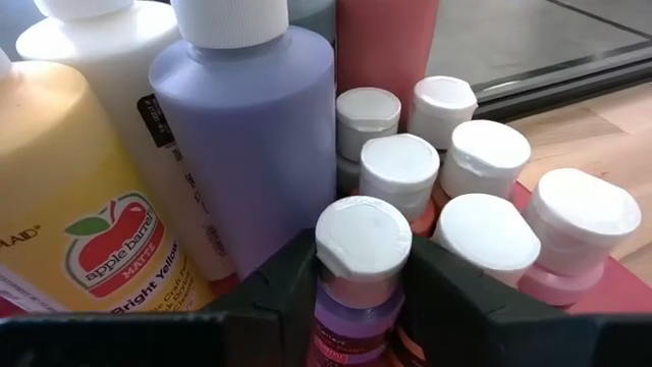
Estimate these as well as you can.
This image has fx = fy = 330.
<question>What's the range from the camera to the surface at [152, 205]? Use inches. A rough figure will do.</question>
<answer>4 in</answer>
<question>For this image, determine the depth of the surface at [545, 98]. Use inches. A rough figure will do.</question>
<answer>11 in</answer>
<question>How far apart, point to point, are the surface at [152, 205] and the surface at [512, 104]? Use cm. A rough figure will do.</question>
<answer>29 cm</answer>
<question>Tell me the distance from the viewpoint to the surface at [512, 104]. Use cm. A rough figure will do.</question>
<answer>28 cm</answer>
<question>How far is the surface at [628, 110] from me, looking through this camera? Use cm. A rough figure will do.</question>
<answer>29 cm</answer>
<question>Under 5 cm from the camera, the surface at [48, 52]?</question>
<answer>No</answer>
